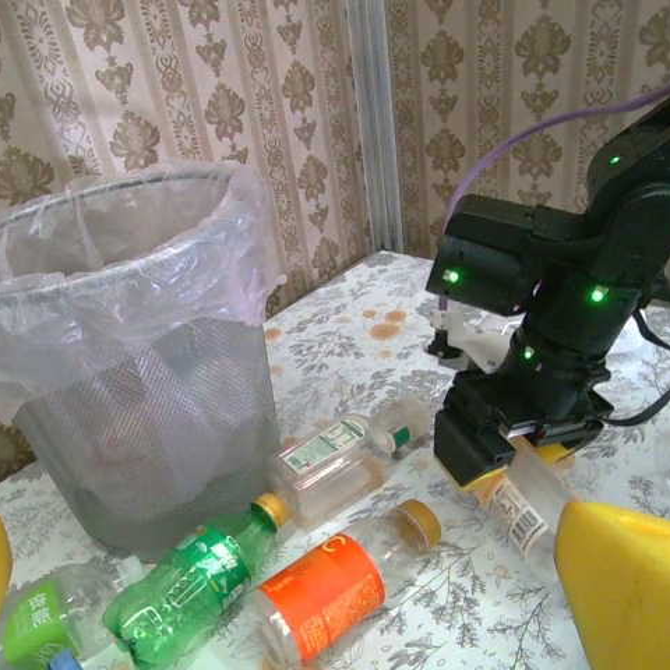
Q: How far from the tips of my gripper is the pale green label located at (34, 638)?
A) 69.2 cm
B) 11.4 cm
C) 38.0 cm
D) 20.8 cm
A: C)
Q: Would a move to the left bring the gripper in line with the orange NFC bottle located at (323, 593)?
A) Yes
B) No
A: B)
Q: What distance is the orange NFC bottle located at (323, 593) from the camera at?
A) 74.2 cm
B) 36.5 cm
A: B)
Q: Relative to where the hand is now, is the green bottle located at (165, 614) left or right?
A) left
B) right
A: A)
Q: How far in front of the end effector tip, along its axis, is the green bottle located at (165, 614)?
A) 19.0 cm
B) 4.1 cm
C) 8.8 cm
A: A)
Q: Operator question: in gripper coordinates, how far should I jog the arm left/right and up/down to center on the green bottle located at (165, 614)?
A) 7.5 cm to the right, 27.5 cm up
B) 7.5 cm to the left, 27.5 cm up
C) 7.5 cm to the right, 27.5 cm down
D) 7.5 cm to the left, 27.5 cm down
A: D)
